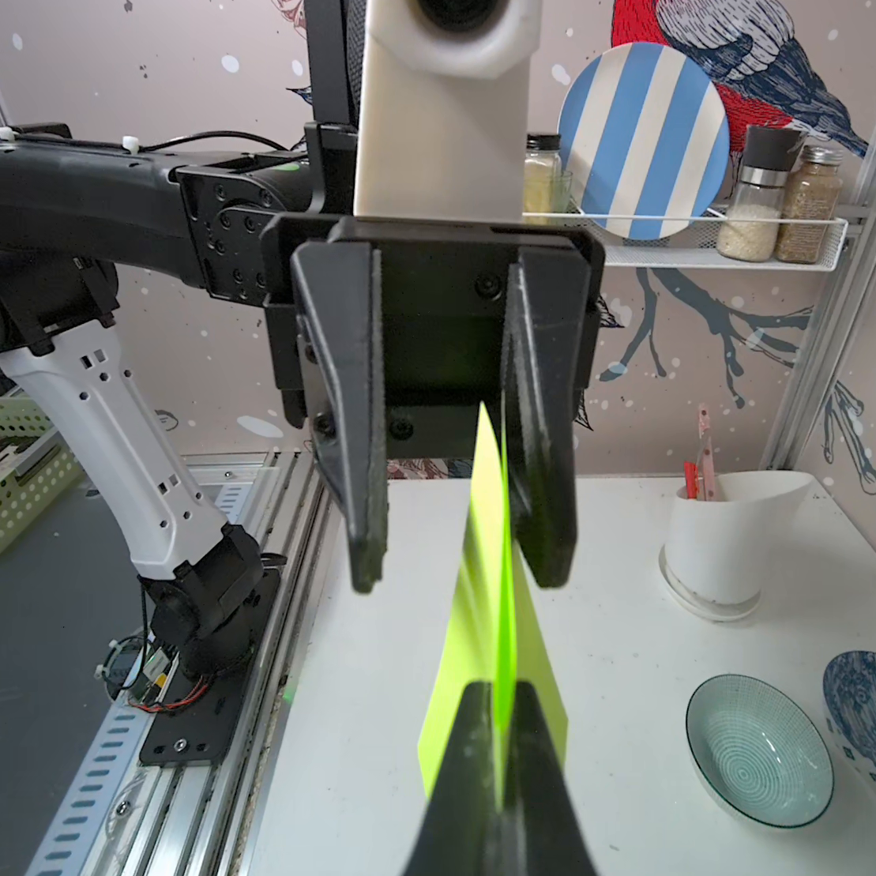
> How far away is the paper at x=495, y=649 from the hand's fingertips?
Around 1.6 cm, I'd say.
